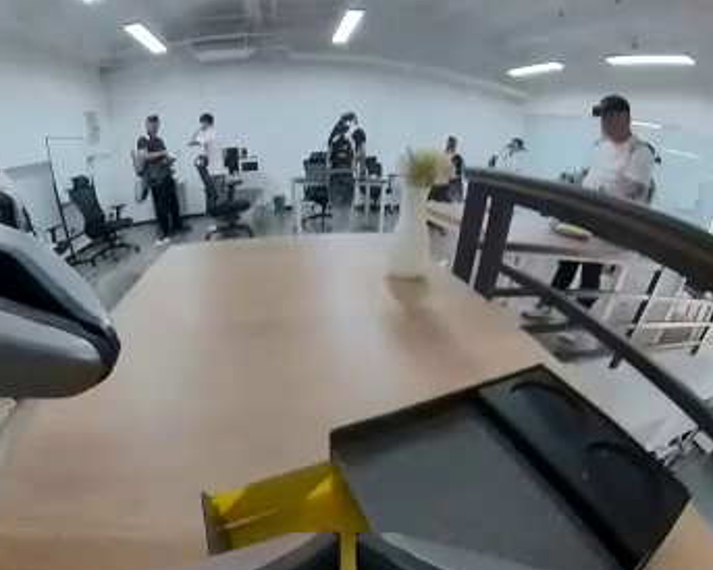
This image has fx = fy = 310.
Is distance camera to the box seen at x=495, y=487 smaller than 20 inches?
Yes
